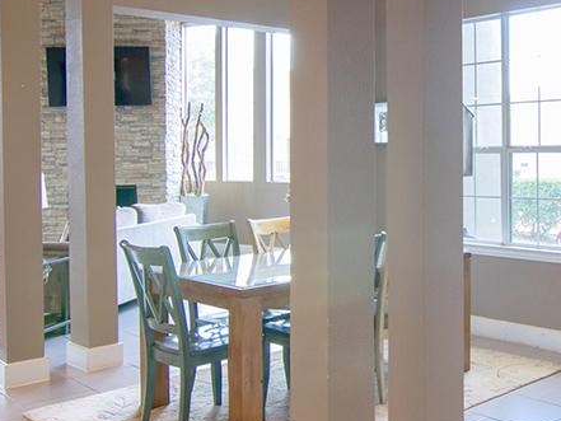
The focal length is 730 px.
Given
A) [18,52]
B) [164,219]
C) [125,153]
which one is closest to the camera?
[18,52]

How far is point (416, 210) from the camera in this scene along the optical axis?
9.14 ft

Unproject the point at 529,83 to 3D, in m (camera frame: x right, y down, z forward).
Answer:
(1.91, -0.98, 5.35)

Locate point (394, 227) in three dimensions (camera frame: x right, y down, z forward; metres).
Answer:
(0.46, 0.07, 2.89)

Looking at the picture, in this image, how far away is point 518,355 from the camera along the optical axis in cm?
508

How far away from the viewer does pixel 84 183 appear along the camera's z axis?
5256mm

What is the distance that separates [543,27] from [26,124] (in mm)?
3603

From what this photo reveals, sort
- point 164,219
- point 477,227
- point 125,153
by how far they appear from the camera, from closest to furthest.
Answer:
point 477,227
point 164,219
point 125,153

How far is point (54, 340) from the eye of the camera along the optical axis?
20.8ft

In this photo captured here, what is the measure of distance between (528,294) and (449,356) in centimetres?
274

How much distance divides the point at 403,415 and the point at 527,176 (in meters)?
3.12

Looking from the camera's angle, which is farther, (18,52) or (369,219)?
(18,52)

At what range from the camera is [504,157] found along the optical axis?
5587mm

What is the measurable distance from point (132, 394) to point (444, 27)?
3.05 m

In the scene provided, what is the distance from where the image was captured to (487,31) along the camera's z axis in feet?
18.6

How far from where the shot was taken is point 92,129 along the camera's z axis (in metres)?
5.22

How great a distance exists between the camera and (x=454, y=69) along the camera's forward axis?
9.16 ft

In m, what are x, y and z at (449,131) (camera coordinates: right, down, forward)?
(0.66, -0.31, 2.80)

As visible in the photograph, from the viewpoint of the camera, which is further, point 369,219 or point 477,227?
point 477,227

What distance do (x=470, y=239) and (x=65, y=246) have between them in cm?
319

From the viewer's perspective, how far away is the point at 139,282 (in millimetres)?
4196

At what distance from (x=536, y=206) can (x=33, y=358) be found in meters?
3.57

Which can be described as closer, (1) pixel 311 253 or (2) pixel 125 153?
(1) pixel 311 253
